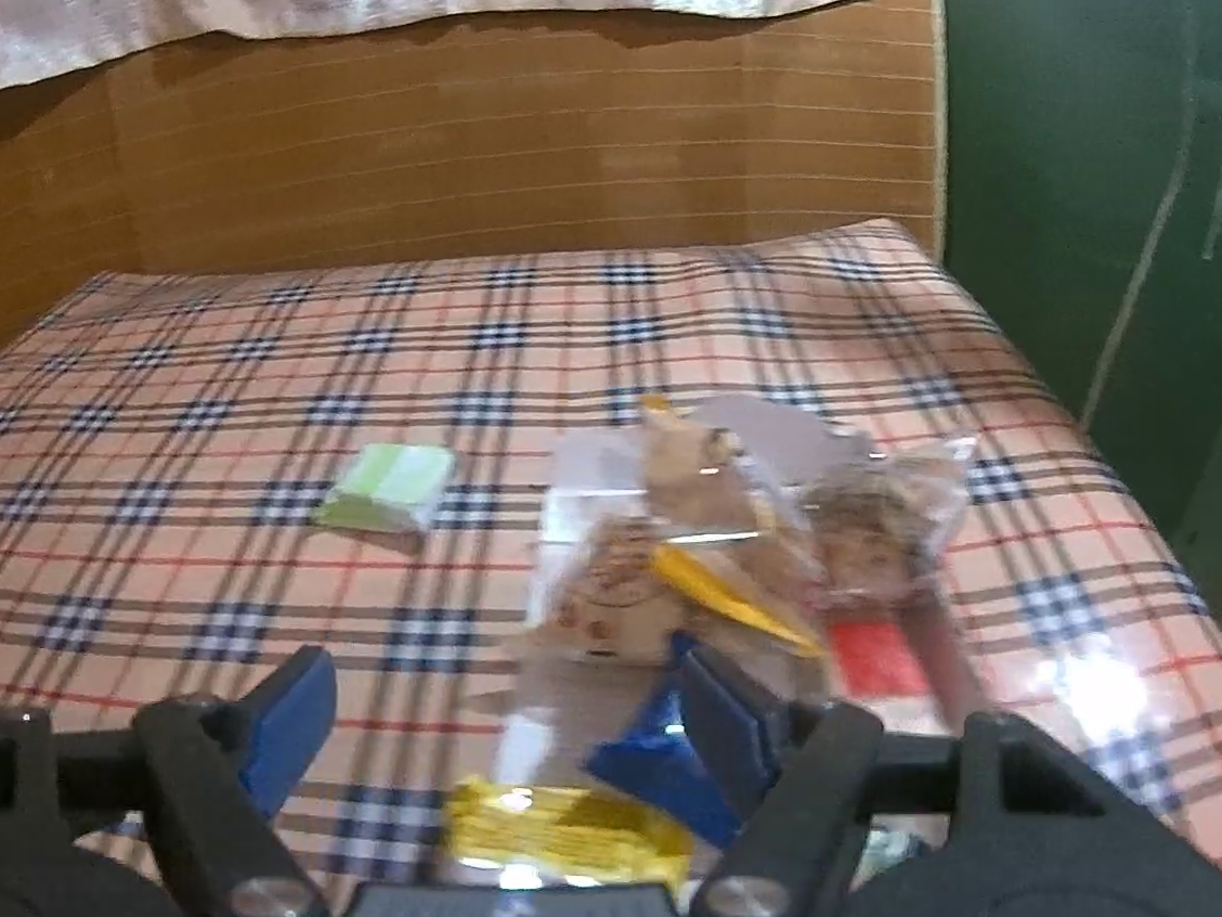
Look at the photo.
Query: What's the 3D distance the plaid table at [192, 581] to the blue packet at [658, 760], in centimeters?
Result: Approx. 26.4 centimeters
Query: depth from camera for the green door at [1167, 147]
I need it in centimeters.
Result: Approx. 48.6 centimeters
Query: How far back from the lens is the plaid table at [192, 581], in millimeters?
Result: Approx. 400 millimeters
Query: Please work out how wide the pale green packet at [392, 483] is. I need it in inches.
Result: Approx. 2.2 inches
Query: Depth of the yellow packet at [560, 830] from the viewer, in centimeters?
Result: Approx. 24.4 centimeters
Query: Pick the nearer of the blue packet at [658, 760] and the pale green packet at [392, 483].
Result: The blue packet
